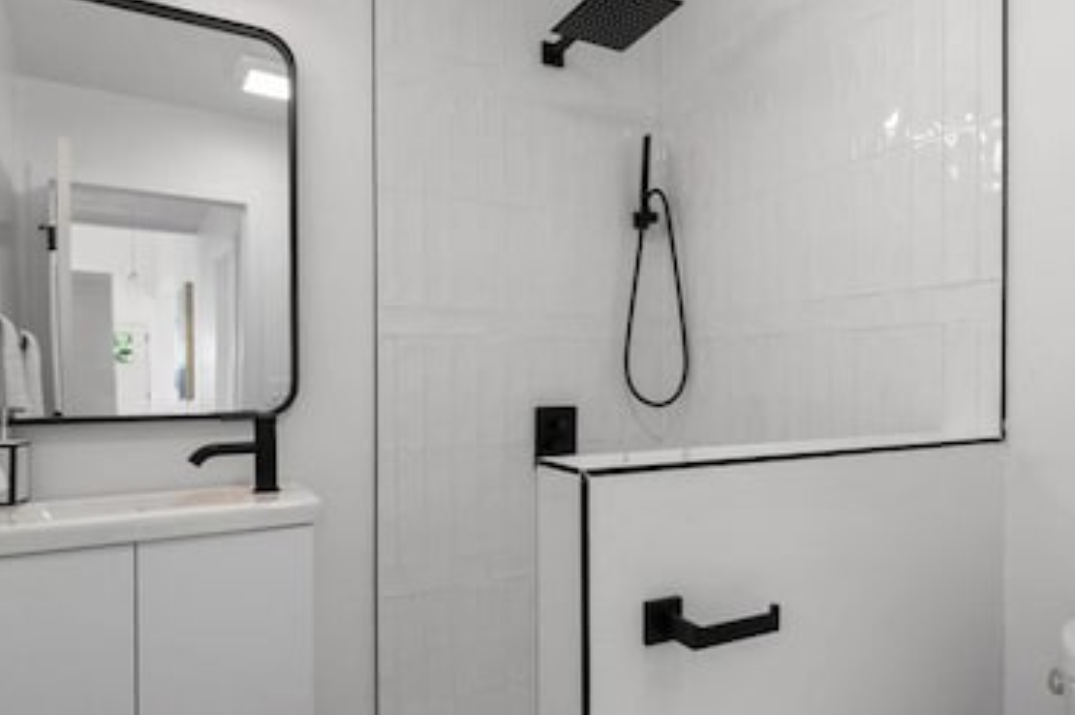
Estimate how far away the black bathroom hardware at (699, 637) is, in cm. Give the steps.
Edge pixels: (642, 619), (779, 631)
Actual span ≈ 17.0 cm
Span in pixels = √((779 - 642)² + (631 - 619)²) = 138 px
Focal length ≈ 750 px
Distance from the camera = focal length × actual span / span in pixels = 750 × 17.0 / 138 = 92.4 cm
